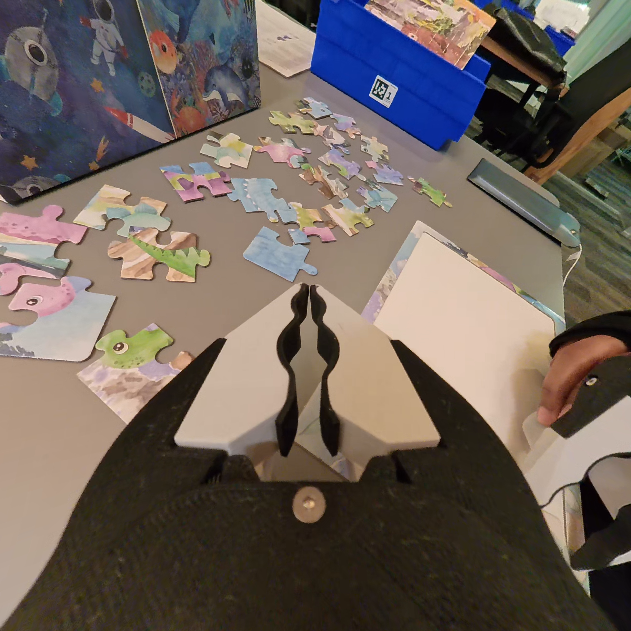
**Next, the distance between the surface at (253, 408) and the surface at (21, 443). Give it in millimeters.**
Approx. 136 mm.

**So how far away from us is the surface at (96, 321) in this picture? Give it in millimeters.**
Approx. 163 mm.

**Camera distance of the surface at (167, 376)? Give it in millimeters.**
Approx. 161 mm.

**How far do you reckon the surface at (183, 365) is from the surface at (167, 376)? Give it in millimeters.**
Approx. 11 mm.

